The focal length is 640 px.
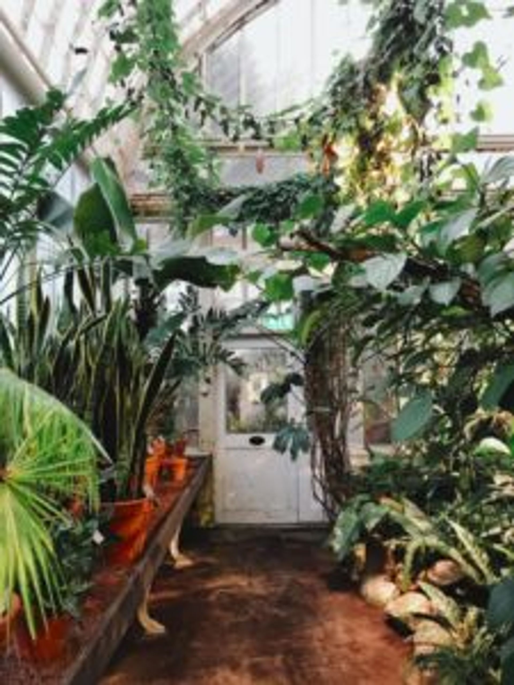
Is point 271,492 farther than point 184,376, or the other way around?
point 271,492

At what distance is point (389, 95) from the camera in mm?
2602

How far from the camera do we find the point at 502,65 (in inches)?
60.6

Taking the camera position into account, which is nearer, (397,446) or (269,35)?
(397,446)

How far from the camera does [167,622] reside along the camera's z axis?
400 centimetres

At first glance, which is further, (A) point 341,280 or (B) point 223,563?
(B) point 223,563

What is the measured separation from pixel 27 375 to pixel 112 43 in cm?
421

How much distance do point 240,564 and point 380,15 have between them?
4385mm

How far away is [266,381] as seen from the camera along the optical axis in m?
6.85

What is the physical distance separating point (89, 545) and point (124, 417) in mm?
629

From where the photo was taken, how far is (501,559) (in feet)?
12.7

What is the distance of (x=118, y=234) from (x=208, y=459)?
4436 millimetres

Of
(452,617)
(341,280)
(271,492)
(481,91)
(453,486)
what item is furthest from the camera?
(271,492)

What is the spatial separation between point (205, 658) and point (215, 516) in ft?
10.5

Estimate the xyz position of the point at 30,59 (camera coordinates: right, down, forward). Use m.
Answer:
(-1.33, -1.66, 3.74)

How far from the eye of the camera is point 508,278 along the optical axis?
814mm

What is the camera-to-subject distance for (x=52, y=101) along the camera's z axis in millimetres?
1636

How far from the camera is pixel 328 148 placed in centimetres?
337

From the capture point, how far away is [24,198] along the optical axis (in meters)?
1.80

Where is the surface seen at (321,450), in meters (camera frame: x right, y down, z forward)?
(0.53, 0.89, 5.23)

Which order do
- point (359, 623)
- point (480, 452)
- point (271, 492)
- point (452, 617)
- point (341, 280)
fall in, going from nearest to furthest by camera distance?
point (341, 280) → point (480, 452) → point (452, 617) → point (359, 623) → point (271, 492)

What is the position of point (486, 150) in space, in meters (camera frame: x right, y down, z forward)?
(2.54, -2.12, 7.04)

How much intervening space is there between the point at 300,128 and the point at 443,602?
9.85ft
